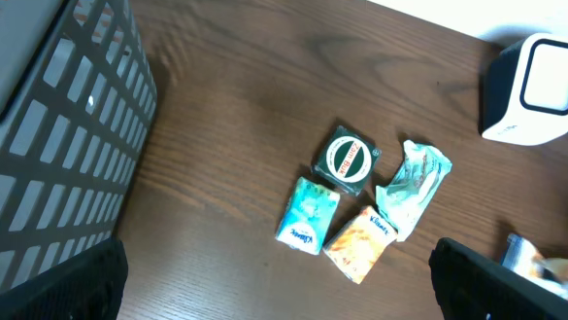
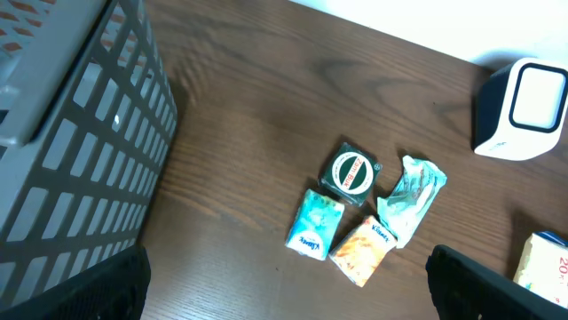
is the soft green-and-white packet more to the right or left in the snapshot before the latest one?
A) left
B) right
B) right
